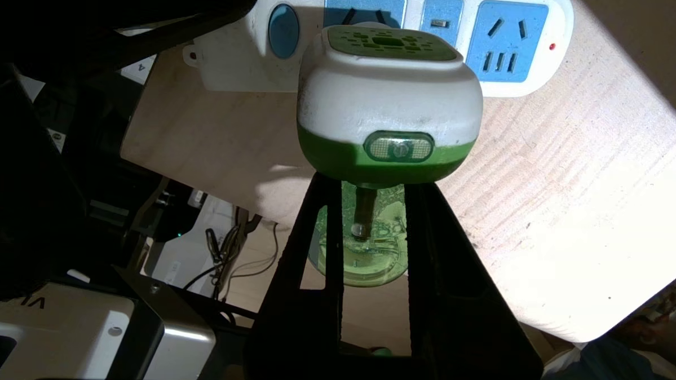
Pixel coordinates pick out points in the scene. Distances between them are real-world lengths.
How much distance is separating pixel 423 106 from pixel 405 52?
1.8 centimetres

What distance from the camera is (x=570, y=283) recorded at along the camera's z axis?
325 millimetres

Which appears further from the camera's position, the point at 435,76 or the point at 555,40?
the point at 555,40

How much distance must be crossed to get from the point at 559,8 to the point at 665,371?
6.376ft

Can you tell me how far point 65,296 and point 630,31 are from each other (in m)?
0.47

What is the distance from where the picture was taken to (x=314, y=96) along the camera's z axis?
9.1 centimetres

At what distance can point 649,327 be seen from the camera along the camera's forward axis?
67.49 inches

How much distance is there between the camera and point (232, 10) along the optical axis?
5.78 inches

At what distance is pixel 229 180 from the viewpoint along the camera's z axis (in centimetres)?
21.7

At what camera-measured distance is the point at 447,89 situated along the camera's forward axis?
91 mm

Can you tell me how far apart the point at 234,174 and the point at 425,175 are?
145 millimetres

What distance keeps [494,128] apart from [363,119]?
169mm

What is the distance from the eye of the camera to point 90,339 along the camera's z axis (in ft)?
0.99

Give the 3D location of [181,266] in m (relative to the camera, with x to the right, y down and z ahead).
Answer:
(-0.377, 0.184, 0.876)

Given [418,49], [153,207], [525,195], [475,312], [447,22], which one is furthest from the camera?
[153,207]

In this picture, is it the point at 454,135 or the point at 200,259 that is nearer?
the point at 454,135

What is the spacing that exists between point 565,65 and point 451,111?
17.4 cm

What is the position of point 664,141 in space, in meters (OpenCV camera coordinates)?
(0.235, -0.035, 0.260)

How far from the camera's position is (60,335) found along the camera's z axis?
0.29m

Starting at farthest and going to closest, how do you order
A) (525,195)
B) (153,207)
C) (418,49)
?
(153,207) → (525,195) → (418,49)

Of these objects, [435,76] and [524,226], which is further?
[524,226]

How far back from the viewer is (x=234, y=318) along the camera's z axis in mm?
404

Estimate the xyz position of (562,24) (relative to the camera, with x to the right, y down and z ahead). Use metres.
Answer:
(0.106, -0.078, 0.171)
